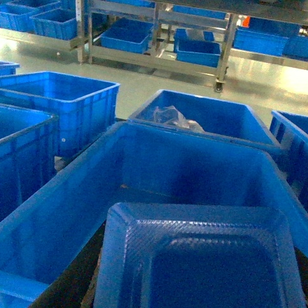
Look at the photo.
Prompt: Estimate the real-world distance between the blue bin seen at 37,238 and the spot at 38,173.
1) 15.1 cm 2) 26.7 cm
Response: 2)

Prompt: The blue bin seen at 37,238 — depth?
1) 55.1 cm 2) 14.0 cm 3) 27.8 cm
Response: 3)

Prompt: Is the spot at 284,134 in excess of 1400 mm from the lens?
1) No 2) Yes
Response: 1)

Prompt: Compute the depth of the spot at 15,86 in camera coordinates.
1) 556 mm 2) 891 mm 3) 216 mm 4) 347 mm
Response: 2)

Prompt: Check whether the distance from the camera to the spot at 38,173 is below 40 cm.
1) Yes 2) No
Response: 2)

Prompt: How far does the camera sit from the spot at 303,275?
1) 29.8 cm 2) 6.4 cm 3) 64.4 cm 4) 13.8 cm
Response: 2)

